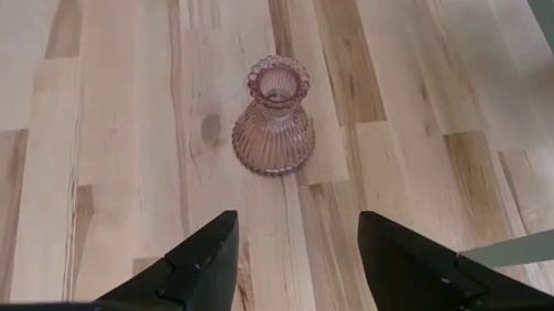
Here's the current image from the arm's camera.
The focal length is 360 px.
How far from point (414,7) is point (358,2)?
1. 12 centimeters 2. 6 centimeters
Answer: 2.
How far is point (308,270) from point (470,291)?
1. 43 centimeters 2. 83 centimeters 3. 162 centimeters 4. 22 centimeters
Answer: 4.
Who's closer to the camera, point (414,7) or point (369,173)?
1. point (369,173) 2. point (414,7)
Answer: 1.
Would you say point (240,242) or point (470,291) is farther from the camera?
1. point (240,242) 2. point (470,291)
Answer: 1.
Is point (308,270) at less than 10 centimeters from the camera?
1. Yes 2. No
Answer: 2.
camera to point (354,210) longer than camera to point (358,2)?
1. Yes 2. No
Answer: 2.
